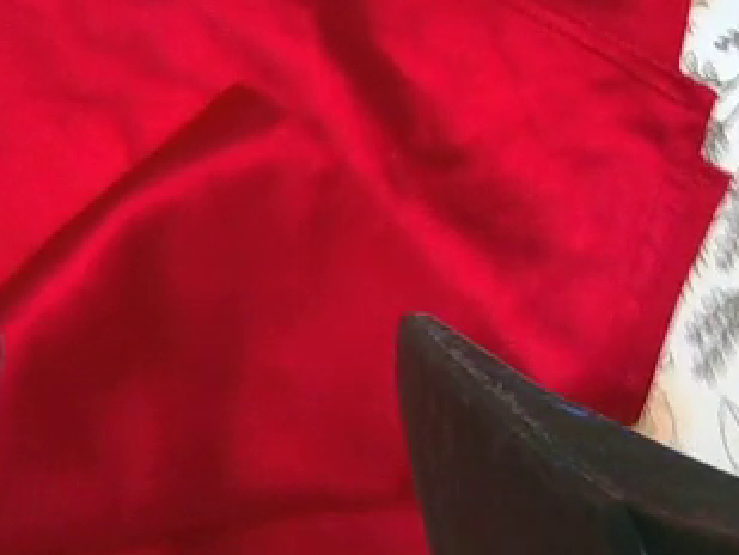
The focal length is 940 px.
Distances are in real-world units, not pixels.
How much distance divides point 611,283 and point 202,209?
108mm

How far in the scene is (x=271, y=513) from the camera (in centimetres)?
23.2

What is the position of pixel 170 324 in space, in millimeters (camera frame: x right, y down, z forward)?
(-49, 11, 227)

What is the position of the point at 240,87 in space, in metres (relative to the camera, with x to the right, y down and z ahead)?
(-0.033, -0.048, 0.234)

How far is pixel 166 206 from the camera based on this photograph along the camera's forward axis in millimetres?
220

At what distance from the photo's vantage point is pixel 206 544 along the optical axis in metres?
0.228

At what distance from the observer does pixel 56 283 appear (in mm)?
219

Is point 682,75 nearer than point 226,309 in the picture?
No

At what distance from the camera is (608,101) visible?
0.259m

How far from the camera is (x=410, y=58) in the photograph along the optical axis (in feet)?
0.809

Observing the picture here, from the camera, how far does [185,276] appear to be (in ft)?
0.744

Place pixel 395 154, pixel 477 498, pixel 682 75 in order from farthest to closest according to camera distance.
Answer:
pixel 682 75, pixel 395 154, pixel 477 498

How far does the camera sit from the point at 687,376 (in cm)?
26.4

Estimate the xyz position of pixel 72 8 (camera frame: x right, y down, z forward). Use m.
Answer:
(-0.075, -0.068, 0.226)

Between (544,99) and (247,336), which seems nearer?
(247,336)

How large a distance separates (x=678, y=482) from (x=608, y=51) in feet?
0.631

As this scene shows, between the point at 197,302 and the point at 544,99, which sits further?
the point at 544,99

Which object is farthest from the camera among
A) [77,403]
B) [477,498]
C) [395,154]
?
[395,154]

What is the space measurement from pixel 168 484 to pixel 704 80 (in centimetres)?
17.8

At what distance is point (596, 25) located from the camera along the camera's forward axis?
259 millimetres

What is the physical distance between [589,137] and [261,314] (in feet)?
0.323

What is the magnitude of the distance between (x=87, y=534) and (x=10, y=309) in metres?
0.057

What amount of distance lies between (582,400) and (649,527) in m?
0.185
